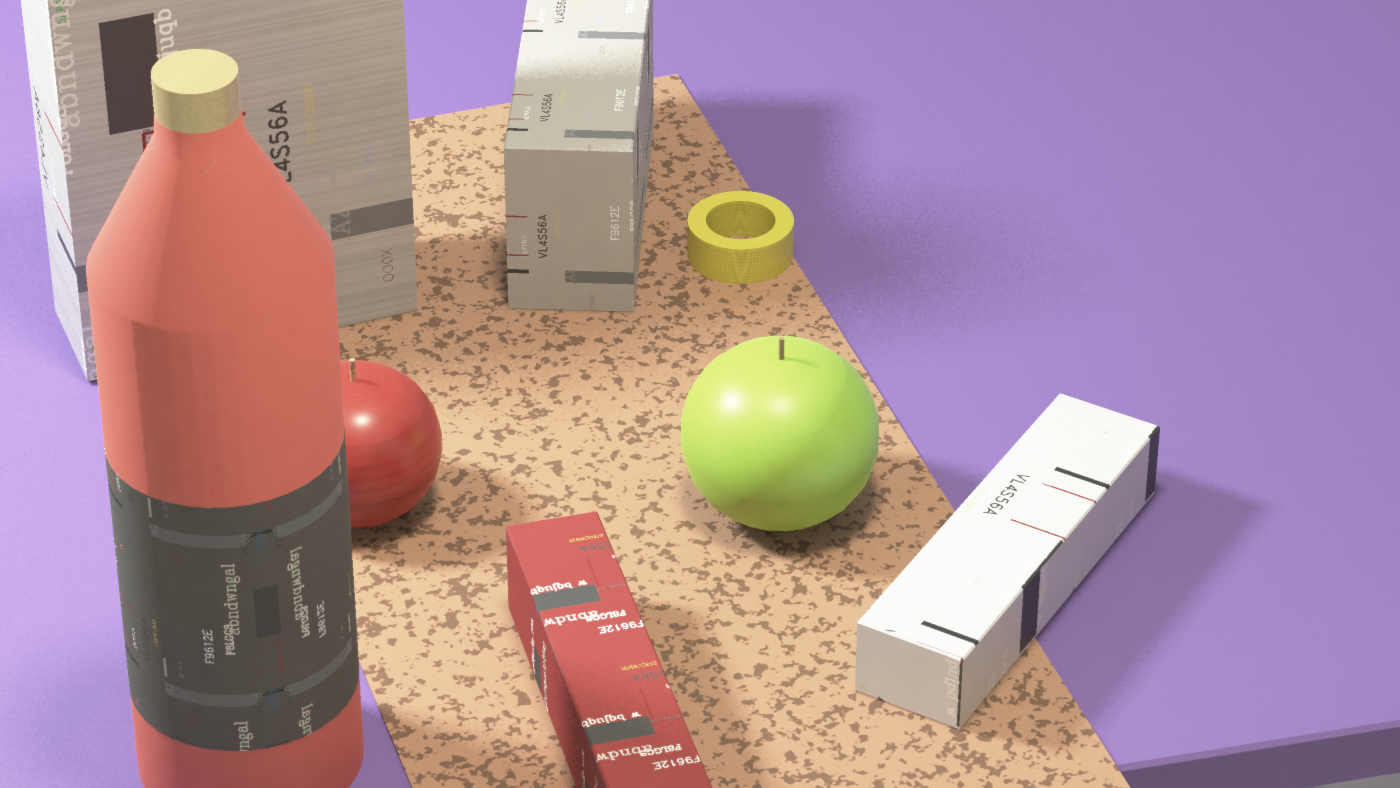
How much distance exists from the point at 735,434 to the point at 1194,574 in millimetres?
200

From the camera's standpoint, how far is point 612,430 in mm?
1752

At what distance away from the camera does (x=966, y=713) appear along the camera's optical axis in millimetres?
1593

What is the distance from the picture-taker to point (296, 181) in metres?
1.76

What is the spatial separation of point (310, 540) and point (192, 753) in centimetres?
10.6

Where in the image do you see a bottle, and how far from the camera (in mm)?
(226, 454), 1442 mm

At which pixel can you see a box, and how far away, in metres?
(579, 154), 1.777 metres

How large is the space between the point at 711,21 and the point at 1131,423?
431 millimetres

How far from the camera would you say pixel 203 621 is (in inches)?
58.53

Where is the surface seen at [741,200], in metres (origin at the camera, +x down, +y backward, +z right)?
(-0.089, -1.865, 0.019)

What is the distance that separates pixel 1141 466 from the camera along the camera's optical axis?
1.69 m

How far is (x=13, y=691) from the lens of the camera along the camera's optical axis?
5.290 feet

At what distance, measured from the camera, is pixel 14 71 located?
6.549ft

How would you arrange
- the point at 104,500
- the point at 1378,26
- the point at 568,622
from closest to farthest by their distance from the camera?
the point at 568,622 < the point at 104,500 < the point at 1378,26

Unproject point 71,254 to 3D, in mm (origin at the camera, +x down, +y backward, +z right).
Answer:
(-60, -1748, -271)

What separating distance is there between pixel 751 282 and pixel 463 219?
143 millimetres

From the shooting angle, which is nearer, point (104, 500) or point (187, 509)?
point (187, 509)

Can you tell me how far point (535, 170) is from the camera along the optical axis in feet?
5.85

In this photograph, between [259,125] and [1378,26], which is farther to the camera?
[1378,26]
